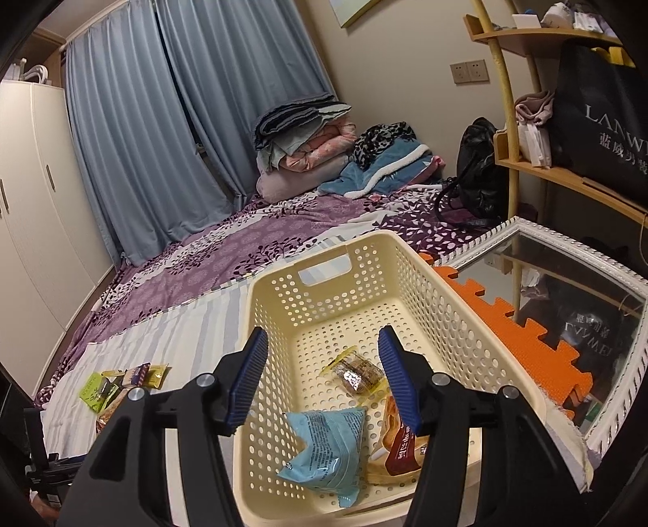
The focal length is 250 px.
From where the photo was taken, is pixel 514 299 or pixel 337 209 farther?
pixel 337 209

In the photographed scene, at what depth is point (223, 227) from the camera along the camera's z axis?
4.425 ft

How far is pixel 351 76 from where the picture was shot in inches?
48.96

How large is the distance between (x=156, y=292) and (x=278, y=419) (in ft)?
3.208

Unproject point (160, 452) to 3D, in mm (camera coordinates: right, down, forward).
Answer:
(-51, 58, 49)

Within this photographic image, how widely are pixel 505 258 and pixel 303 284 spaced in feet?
1.176

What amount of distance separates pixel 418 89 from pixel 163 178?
5.038 ft

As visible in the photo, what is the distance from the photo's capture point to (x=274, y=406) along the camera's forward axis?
20.3 cm

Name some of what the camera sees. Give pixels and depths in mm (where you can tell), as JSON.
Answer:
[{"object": "white-framed mirror", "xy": [567, 292]}, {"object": "brown-labelled pack", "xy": [401, 446], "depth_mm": 149}, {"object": "clear nut bar packet", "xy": [359, 375]}, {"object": "light blue packet", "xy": [328, 454], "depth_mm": 148}]

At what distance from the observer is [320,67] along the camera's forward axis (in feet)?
4.298

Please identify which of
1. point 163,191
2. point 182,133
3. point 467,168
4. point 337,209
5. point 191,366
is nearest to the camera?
point 191,366

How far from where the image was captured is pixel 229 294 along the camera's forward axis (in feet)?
1.895

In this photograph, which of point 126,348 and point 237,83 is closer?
point 126,348

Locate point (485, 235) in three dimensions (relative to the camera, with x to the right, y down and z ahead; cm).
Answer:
(32.9, -6.5, 42.6)

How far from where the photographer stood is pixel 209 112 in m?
1.215

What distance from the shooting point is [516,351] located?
208mm

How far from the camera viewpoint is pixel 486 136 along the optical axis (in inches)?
21.52

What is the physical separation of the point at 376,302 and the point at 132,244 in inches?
65.91
